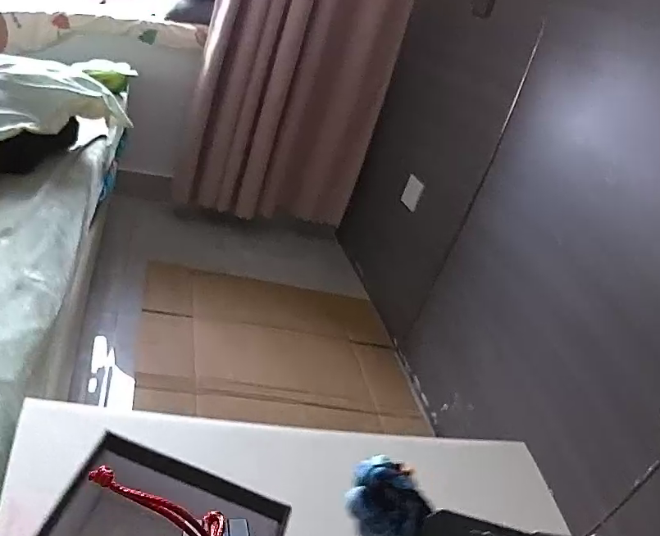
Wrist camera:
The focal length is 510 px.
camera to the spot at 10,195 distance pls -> about 53.5 centimetres
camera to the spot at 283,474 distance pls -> about 31.4 centimetres
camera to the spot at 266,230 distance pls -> about 175.5 centimetres
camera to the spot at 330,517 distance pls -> about 29.6 centimetres
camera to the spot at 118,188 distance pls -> about 162.9 centimetres
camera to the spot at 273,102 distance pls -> about 149.5 centimetres
